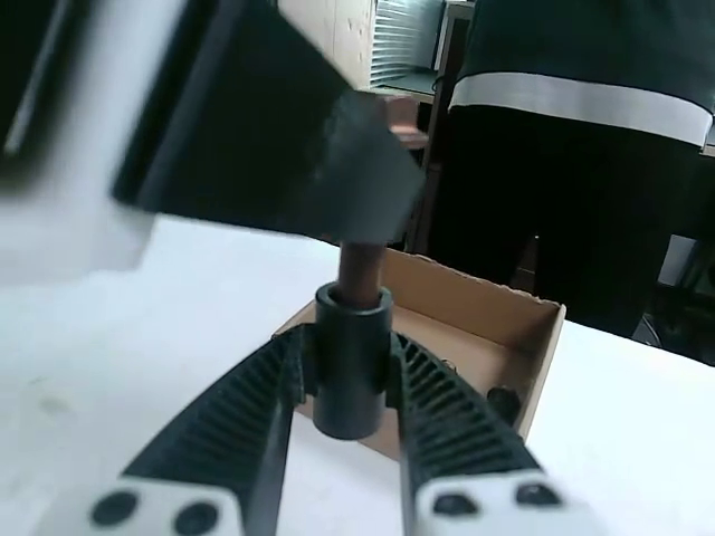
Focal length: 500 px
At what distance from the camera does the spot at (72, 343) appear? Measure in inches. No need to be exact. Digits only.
14

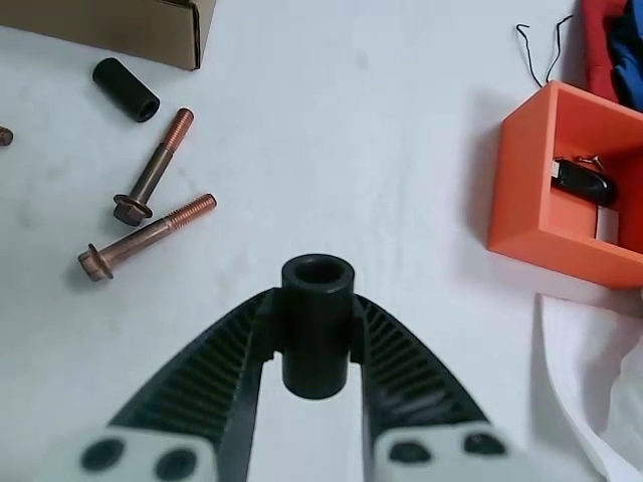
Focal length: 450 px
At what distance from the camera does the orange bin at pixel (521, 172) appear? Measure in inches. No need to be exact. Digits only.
11

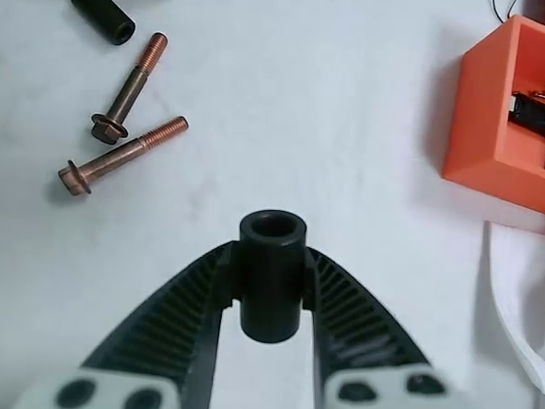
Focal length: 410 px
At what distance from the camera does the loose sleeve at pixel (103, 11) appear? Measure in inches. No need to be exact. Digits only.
9

